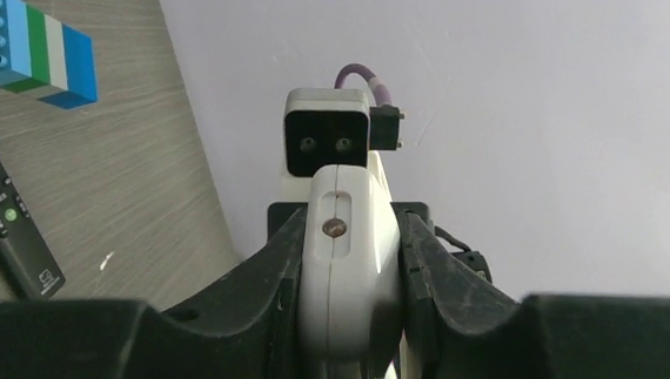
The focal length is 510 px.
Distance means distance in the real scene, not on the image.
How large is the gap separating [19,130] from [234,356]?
0.445 m

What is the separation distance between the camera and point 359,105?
0.253 m

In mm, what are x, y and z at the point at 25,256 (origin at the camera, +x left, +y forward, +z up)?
(229, 391, -49)

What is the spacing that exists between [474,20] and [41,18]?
0.524m

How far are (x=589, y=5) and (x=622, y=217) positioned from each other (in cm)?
32.1

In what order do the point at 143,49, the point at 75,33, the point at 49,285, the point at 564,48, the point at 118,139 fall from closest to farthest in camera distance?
the point at 49,285 < the point at 75,33 < the point at 118,139 < the point at 143,49 < the point at 564,48

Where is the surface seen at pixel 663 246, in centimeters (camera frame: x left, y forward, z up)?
(-50.6, 75.6, -8.9)

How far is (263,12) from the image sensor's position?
0.720 metres

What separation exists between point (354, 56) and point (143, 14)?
286 mm

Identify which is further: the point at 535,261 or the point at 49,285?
the point at 535,261

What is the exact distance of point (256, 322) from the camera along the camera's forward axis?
0.223ft

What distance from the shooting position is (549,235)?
77.0 centimetres

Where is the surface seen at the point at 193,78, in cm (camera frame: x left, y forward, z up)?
(20.9, 75.3, 16.6)

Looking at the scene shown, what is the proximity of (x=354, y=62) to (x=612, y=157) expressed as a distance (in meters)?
0.407

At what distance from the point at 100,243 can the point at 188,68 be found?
343 mm

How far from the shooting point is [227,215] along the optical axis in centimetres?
80.8

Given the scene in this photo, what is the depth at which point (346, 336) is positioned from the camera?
0.094 metres

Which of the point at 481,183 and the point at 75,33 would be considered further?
the point at 481,183

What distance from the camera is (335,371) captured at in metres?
0.097

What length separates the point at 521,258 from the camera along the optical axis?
78.5 cm

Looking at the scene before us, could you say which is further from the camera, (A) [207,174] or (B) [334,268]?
(A) [207,174]

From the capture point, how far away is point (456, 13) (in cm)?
69.3

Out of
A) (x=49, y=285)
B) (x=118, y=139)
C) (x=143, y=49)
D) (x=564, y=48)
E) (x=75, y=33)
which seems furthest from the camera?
(x=564, y=48)
